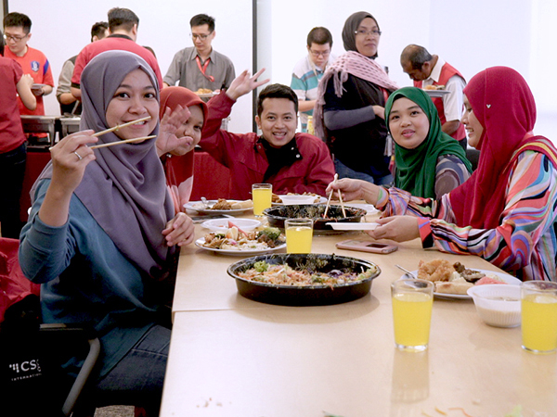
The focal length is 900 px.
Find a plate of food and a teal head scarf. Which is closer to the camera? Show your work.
Plate of food: at (304, 279), depth ≈ 197.7 cm
Teal head scarf: at (425, 152), depth ≈ 330.5 cm
Depths: 197.7 < 330.5
Closer to the camera: plate of food
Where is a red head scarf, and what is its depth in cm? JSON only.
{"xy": [498, 143], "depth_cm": 253.7}
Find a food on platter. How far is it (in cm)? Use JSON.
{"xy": [301, 275], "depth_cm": 199.3}
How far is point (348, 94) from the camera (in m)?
4.18
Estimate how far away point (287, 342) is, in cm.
172.5
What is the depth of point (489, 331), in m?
1.78
